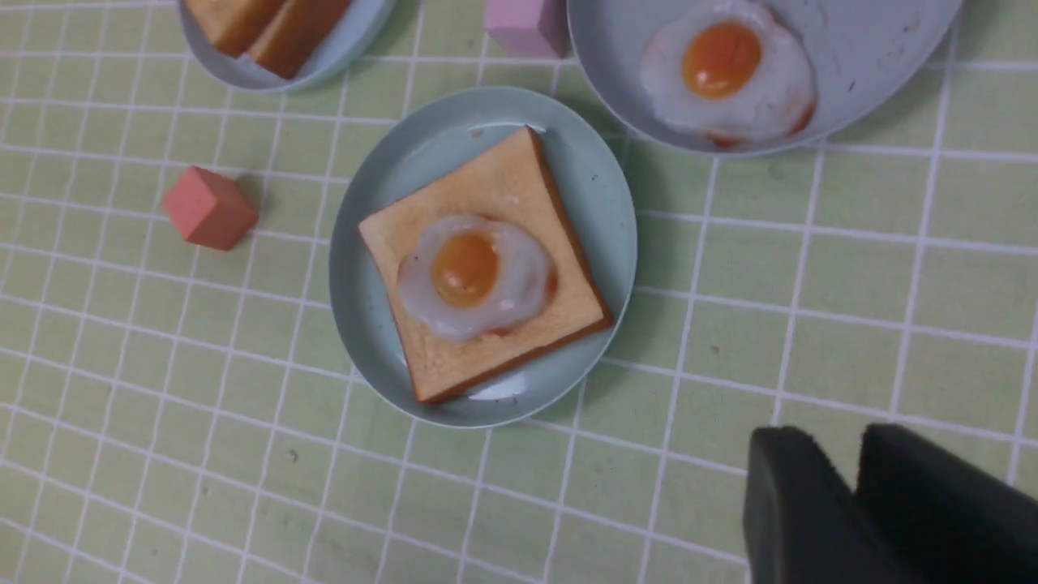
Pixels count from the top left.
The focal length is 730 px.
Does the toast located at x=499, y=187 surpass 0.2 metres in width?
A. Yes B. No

B

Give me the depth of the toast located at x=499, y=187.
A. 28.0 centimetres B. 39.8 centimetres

B

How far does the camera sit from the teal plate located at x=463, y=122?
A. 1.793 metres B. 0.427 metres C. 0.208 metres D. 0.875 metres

B

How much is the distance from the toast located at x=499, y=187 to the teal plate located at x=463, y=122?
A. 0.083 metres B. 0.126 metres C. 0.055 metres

C

